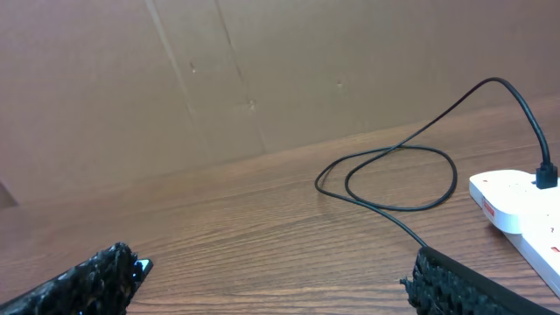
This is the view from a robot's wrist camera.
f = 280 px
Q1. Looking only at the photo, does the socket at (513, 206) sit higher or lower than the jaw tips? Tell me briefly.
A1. The socket at (513, 206) is higher in the photo.

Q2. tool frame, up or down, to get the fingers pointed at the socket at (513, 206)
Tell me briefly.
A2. Go down.

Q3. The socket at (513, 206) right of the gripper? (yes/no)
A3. Yes.

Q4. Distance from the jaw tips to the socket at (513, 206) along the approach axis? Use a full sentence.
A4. The forward offset of the socket at (513, 206) from the gripper's fingertips along the gripper's pointing direction is 0.142 m.

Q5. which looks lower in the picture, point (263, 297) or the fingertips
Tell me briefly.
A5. Point (263, 297) is lower in the picture.

